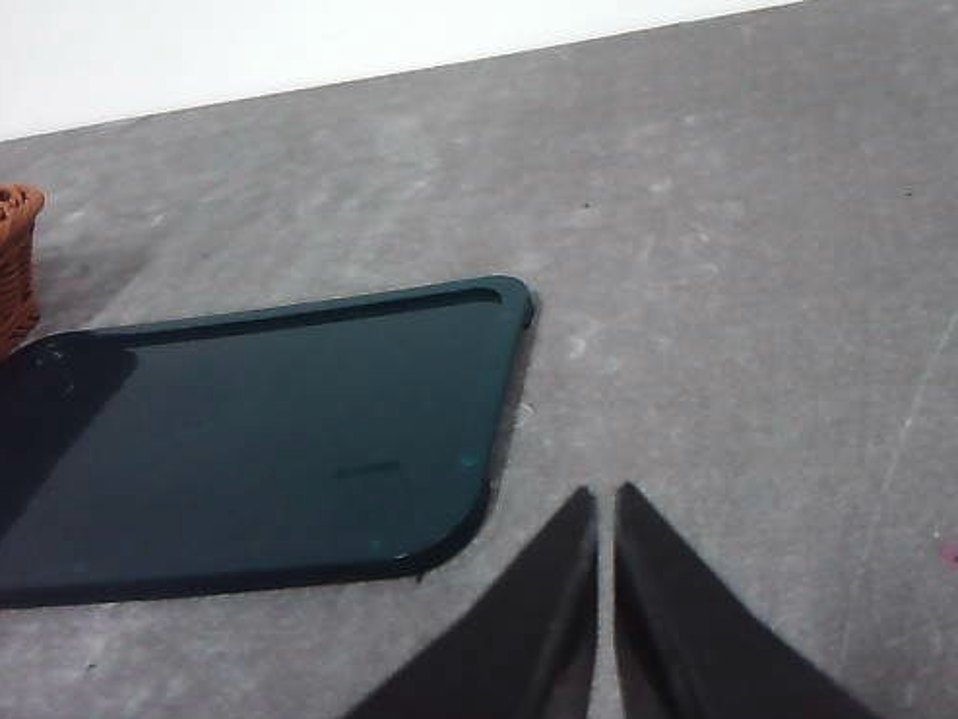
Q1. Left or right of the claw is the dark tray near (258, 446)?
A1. Left.

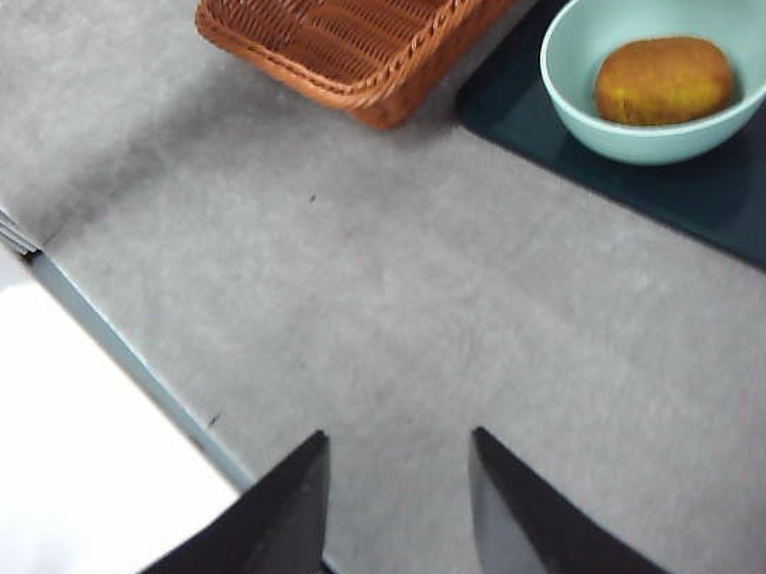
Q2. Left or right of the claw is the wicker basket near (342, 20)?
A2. Left.

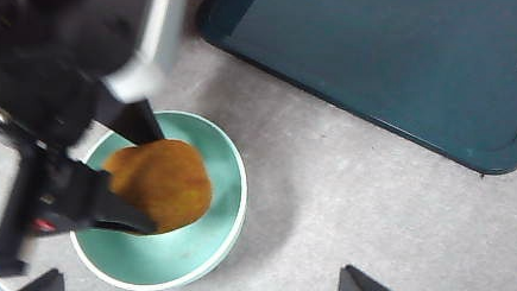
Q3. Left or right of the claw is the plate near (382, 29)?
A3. Right.

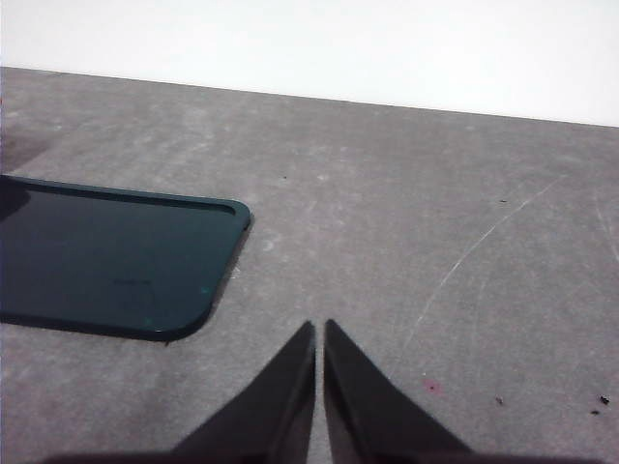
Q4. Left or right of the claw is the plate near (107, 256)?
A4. Left.

